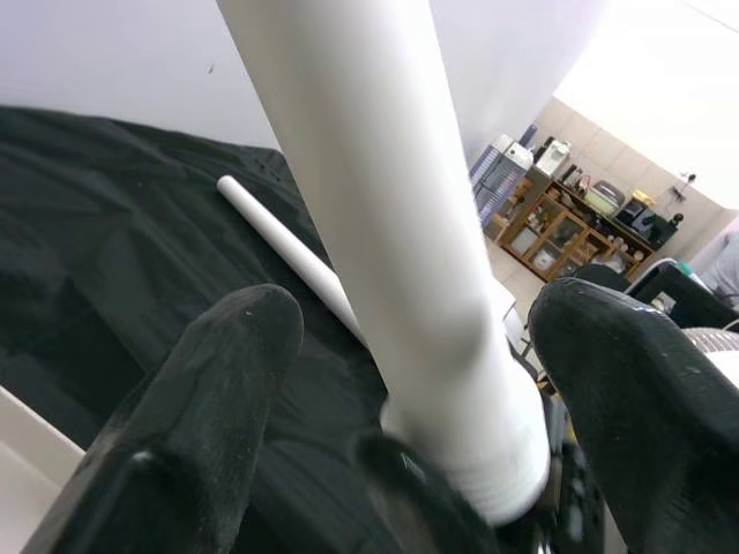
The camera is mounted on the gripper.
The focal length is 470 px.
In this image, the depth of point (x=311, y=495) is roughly 33.9 centimeters.
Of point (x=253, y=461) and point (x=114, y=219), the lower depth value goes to point (x=253, y=461).
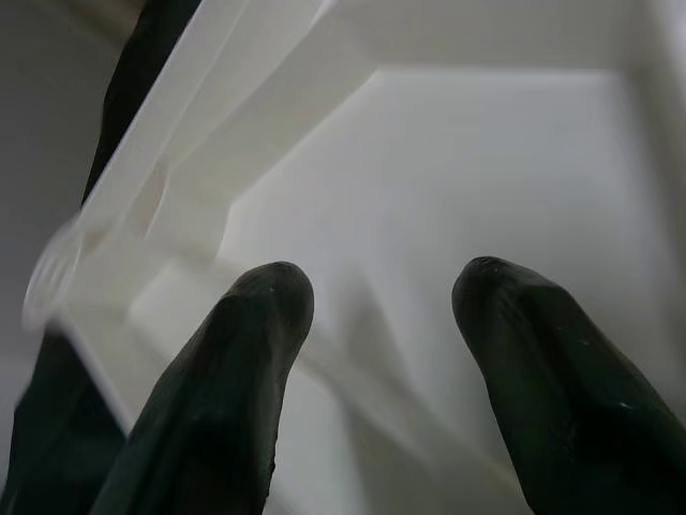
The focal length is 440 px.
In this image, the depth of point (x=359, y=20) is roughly 15.3 centimeters.
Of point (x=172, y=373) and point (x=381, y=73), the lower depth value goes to point (x=172, y=373).
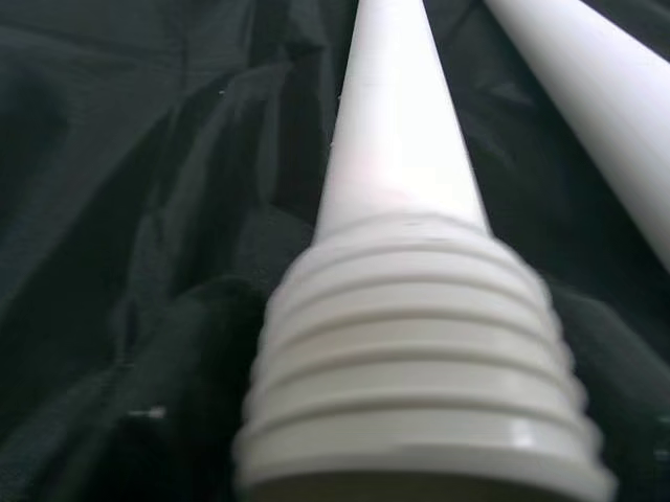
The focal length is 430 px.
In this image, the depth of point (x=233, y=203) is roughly 11.5 centimeters.
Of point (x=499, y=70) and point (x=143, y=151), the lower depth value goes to point (x=143, y=151).
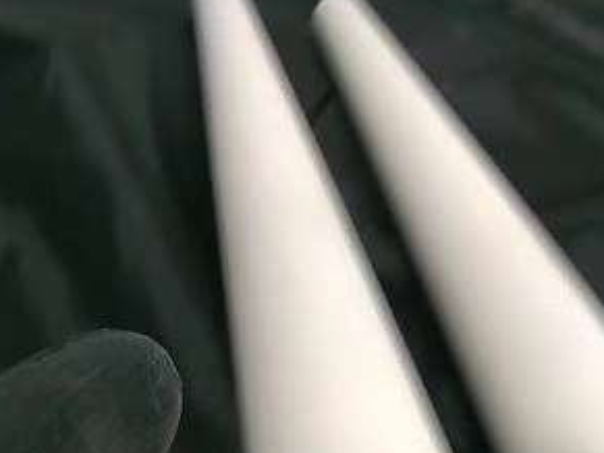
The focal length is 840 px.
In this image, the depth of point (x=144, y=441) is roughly 9.3 centimeters.
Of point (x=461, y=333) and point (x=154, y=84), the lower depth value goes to point (x=461, y=333).
